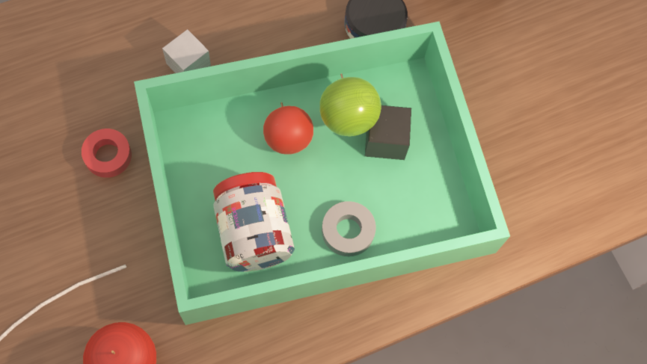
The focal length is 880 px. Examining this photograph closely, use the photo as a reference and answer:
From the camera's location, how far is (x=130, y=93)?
46.34 inches

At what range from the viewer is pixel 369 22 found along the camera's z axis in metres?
1.19

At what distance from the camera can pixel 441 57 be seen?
1132 millimetres

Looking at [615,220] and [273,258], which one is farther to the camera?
[615,220]

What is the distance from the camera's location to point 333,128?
1087 mm

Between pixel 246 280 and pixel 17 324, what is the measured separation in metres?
0.28

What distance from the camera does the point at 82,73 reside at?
118.4cm

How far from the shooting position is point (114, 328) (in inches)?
39.48

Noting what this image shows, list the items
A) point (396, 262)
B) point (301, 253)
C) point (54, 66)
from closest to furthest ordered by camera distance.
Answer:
1. point (396, 262)
2. point (301, 253)
3. point (54, 66)

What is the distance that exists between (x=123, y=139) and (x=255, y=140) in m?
0.17

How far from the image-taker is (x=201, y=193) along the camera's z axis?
1130 mm

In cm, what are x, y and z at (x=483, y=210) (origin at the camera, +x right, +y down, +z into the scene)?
(19.9, 3.5, 109.4)

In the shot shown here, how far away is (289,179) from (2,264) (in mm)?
372

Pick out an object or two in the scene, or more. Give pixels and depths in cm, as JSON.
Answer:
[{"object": "jar", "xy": [252, 222], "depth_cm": 103.2}, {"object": "block", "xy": [186, 54], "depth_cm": 115.3}, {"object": "cube", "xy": [390, 134], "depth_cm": 111.3}]

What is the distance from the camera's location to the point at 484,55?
4.007ft

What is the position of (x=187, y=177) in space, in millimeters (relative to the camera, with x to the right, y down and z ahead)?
(-176, -6, 1137)

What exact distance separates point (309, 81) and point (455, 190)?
24.5 cm
